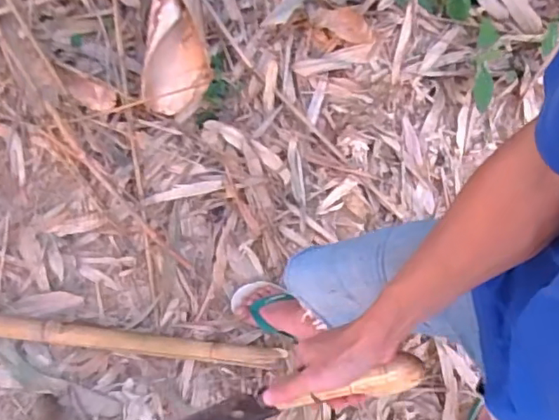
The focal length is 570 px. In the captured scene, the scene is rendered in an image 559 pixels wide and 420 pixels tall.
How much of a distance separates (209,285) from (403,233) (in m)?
0.75

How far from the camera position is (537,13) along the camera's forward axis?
1.31m

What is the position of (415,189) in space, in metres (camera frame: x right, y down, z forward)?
(0.333, -0.050, 1.355)

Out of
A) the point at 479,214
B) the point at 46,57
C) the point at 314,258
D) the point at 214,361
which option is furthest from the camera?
the point at 46,57

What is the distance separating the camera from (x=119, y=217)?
141.9cm

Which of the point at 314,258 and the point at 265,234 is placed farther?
the point at 265,234

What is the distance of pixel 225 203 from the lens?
4.608 ft

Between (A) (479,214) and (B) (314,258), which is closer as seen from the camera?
(A) (479,214)

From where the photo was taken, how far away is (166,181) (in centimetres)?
140.9

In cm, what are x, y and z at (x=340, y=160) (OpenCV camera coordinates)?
(14.5, -11.6, 132.4)

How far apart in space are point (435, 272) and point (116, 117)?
1.09 metres

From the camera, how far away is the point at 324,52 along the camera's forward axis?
1350mm

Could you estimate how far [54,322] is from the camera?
1348mm

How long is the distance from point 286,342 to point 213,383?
189 mm

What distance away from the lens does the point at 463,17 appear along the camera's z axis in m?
1.30

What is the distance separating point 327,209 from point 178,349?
462 millimetres

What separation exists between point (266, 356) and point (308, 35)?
758 mm

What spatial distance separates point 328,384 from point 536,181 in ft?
0.91

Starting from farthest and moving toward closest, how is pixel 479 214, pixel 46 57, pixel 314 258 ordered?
pixel 46 57 → pixel 314 258 → pixel 479 214

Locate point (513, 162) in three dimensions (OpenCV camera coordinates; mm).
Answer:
(186, -37, 431)

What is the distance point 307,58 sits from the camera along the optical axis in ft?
4.43

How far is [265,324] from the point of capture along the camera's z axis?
1.31 metres

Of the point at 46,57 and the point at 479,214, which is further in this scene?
the point at 46,57
